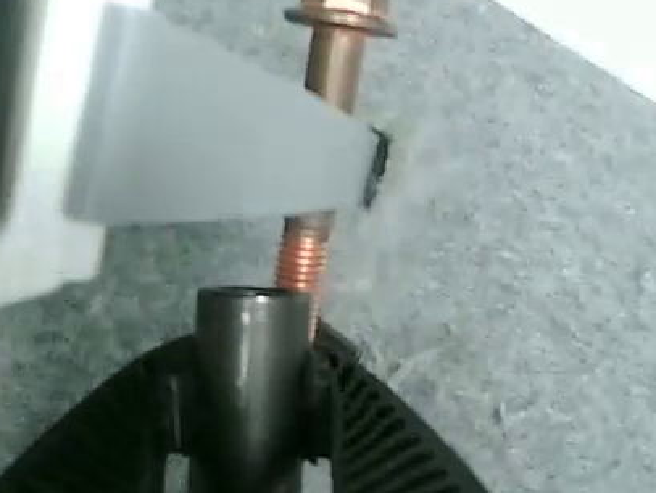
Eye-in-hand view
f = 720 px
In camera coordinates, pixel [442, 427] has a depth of 238 mm.
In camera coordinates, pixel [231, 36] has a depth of 367 mm.
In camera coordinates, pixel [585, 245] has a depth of 330 mm.
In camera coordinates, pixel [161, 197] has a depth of 84 mm.
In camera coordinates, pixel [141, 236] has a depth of 258 mm.
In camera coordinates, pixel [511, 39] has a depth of 453 mm.
